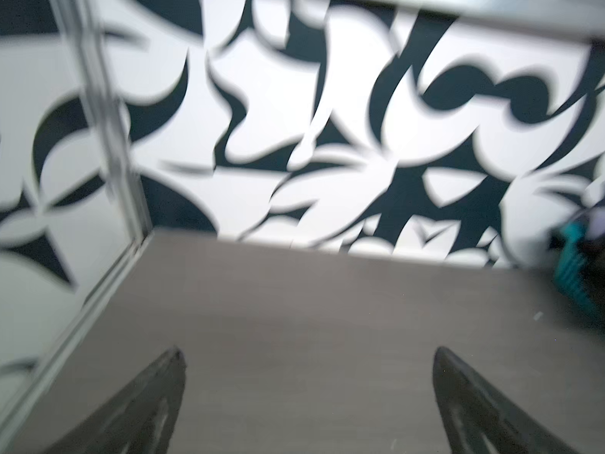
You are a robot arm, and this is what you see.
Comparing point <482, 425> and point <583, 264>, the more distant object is point <583, 264>.
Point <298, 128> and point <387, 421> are 0.404 meters apart.
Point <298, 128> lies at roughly 0.430 meters from the camera.
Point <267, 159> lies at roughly 0.461 meters from the camera.
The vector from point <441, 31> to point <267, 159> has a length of 0.317 meters.
